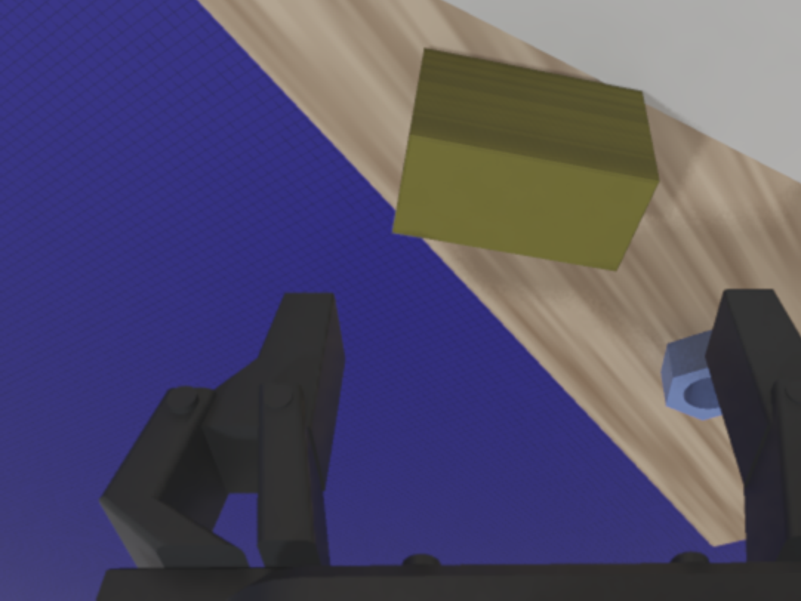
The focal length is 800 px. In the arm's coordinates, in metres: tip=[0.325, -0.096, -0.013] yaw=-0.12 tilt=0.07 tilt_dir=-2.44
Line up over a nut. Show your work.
Nut: at (684, 370)
Going straight down, the gripper lands at: (526, 231)
Offset right in the picture ≈ 0.051 m
Offset up in the picture ≈ -0.077 m
Picture right, in the arm's axes = (cos(yaw), sin(yaw)) = (cos(-0.12), sin(-0.12)) = (0.993, -0.120)
Picture up, in the arm's axes = (-sin(yaw), cos(yaw)) = (0.120, 0.993)
Move = offset right × picture right + offset up × picture up = 0.051 × (0.993, -0.120) + (-0.077) × (0.120, 0.993) = (0.041, -0.083) m
Target = tip + move = (0.325, -0.096) + (0.041, -0.083) = (0.366, -0.179) m
Distance to move = √(0.041² + (-0.083)²) = 0.093 m
Lined up before moving (within 0.02 m)? 0.093 ≥ 0.02, so no
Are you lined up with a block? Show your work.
Block: at (524, 162)
Going straight down, the gripper lands at: (526, 231)
Offset right in the picture ≈ -0.001 m
Offset up in the picture ≈ 0.019 m
Picture right, in the arm's axes = (cos(yaw), sin(yaw)) = (cos(-0.12), sin(-0.12)) = (0.993, -0.120)
Picture up, in the arm's axes = (-sin(yaw), cos(yaw)) = (0.120, 0.993)
Move = offset right × picture right + offset up × picture up = -0.001 × (0.993, -0.120) + 0.019 × (0.120, 0.993) = (0.001, 0.019) m
Target = tip + move = (0.325, -0.096) + (0.001, 0.019) = (0.326, -0.077) m
Distance to move = √(0.001² + 0.019²) = 0.019 m
Lined up (within 0.02 m)? 0.019 < 0.02, so yes
